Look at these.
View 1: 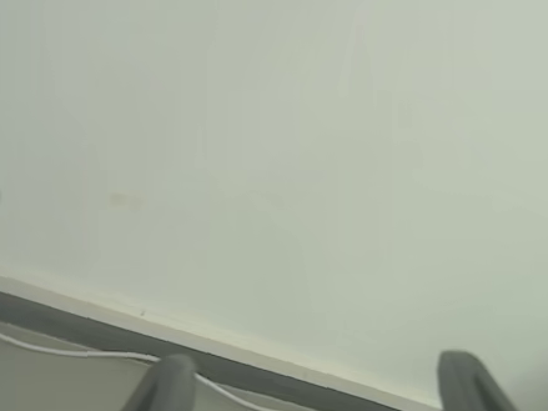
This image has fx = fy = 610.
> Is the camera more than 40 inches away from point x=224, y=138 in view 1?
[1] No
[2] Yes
1
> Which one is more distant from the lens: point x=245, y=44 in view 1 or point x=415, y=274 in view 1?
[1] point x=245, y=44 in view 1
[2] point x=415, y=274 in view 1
2
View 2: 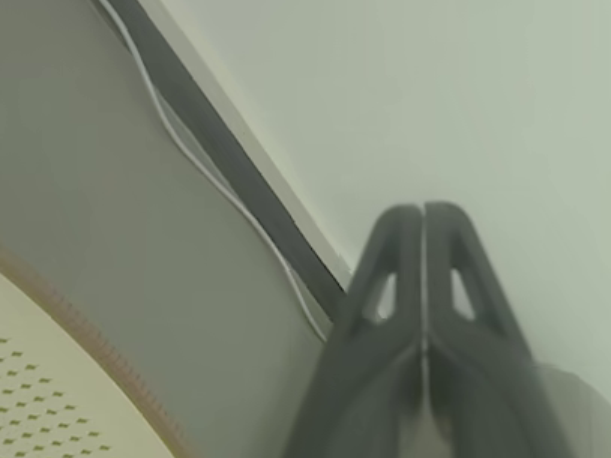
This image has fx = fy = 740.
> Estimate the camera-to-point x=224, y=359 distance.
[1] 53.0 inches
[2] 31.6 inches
2
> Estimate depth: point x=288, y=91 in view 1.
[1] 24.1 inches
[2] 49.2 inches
1
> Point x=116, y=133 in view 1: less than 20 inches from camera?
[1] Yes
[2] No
2
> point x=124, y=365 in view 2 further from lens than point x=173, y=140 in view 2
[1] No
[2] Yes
1
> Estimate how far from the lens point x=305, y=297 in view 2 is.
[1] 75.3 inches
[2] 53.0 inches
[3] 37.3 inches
3
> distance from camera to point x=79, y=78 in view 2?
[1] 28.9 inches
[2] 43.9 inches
1
